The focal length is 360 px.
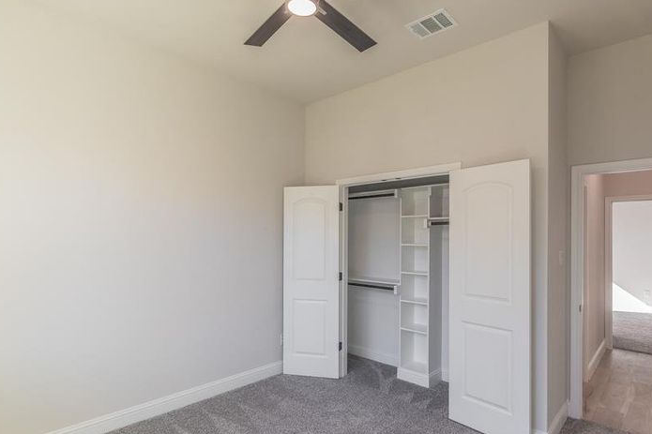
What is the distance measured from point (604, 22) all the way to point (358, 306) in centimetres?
365

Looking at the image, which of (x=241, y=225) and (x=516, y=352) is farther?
(x=241, y=225)

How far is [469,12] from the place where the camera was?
2.70m

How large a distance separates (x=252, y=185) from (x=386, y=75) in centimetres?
178

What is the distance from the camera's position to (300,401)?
10.8ft

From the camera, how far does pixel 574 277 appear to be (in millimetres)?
3181

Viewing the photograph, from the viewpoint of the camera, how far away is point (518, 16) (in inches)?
108

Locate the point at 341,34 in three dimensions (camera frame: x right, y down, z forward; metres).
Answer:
(0.09, -1.15, 2.36)

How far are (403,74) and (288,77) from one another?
3.78 ft

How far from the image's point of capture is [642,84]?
2.99m

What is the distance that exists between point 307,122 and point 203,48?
1627mm

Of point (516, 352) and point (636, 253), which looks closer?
point (516, 352)

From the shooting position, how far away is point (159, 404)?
305cm

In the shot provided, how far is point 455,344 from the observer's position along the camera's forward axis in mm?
3017

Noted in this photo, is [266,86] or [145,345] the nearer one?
[145,345]

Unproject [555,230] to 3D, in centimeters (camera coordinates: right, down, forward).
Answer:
(182, 11, 290)

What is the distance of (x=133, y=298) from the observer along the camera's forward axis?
2.98 m

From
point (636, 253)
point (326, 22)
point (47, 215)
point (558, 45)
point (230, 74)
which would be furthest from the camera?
point (636, 253)

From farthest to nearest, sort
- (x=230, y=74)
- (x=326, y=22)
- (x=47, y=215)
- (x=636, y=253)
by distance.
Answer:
(x=636, y=253) > (x=230, y=74) > (x=47, y=215) > (x=326, y=22)

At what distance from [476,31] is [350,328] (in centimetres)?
361

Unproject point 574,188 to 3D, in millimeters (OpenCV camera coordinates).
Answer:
(2174, -238, 3223)

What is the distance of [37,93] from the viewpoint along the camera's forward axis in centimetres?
259

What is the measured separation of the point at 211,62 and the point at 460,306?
3.12 meters
